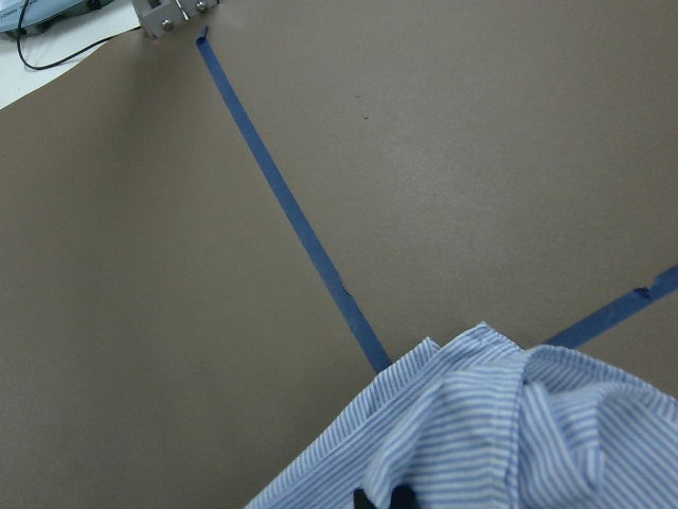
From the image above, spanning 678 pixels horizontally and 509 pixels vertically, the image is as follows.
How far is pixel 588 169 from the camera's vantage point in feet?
0.899

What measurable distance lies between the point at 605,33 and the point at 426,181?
0.511ft

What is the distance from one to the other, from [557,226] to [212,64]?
0.939 feet

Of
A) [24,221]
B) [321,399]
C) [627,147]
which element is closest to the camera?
[321,399]

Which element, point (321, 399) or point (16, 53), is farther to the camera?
point (16, 53)

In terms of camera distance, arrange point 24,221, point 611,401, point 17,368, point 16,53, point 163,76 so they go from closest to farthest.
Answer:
point 611,401 → point 17,368 → point 24,221 → point 163,76 → point 16,53

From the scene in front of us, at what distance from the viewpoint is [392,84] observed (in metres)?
0.336

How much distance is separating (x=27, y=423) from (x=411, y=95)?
1.020ft

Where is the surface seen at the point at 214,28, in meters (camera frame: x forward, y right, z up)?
(0.409, -0.105, 0.188)

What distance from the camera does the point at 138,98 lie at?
0.391 meters

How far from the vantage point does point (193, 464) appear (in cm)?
25.2

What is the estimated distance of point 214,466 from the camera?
0.250 m

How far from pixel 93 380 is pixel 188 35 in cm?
28.7

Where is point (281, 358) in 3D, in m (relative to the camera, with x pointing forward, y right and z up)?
(0.266, -0.032, -0.058)

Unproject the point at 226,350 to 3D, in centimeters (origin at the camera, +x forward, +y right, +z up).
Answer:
(27.6, -6.4, -5.5)

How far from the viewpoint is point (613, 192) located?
26.4 cm

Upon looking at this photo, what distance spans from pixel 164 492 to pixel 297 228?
160 millimetres

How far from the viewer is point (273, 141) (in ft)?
1.105

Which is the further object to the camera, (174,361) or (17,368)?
(17,368)

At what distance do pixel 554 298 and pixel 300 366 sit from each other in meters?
0.135

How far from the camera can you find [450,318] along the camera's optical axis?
10.01 inches

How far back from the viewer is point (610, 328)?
0.769 feet

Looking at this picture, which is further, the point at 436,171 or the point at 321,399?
the point at 436,171
